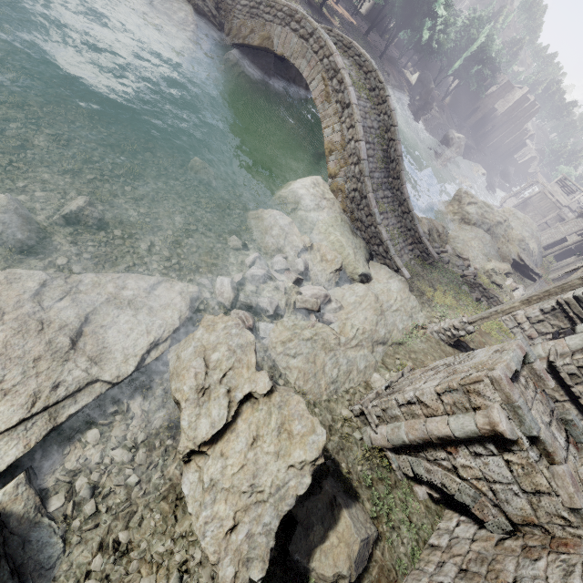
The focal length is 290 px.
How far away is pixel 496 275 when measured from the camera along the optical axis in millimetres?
17641

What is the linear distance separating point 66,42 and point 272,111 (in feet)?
32.5

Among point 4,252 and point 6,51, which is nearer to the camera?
point 4,252

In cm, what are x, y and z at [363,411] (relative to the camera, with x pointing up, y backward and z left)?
(-285, -695, -173)

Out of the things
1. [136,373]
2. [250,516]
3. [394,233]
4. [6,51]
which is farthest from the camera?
[394,233]

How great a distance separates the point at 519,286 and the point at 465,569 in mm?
20324

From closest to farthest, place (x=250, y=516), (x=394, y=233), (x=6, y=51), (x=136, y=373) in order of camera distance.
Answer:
(x=250, y=516)
(x=136, y=373)
(x=6, y=51)
(x=394, y=233)

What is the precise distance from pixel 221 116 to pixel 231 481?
15403 mm

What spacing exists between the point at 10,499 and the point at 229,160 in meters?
12.4

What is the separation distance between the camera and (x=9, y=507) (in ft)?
12.9

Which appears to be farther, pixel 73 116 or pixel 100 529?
pixel 73 116

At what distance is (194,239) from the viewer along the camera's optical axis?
364 inches

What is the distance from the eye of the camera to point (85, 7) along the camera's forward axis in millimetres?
12117

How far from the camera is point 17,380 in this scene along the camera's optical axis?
15.1 feet

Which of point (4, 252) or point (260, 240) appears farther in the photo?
point (260, 240)

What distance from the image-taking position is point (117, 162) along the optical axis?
949cm

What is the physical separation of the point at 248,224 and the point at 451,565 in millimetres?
10367

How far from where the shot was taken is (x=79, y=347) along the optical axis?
17.7 feet

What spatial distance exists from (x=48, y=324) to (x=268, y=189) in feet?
32.5

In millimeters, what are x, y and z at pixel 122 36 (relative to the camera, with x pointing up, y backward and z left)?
(11041, -12641, 7328)

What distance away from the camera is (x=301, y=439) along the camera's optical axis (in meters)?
4.46

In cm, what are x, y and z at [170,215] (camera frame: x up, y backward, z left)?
(244, -935, 387)

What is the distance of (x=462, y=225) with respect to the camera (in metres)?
24.2
